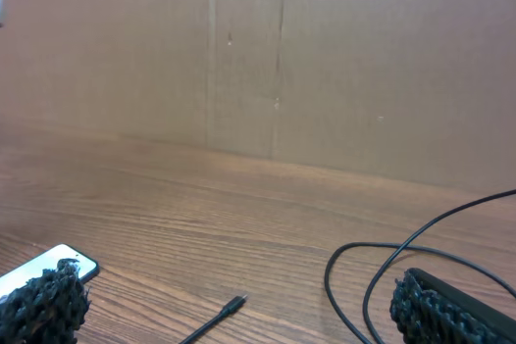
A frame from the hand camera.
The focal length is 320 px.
The left/right displacement of the phone located at column 13, row 280 relative to the tool tip is 25.4 centimeters left.
Measured along the approach axis, the fingertips are short of the phone located at column 13, row 280 by 18.4 centimeters.
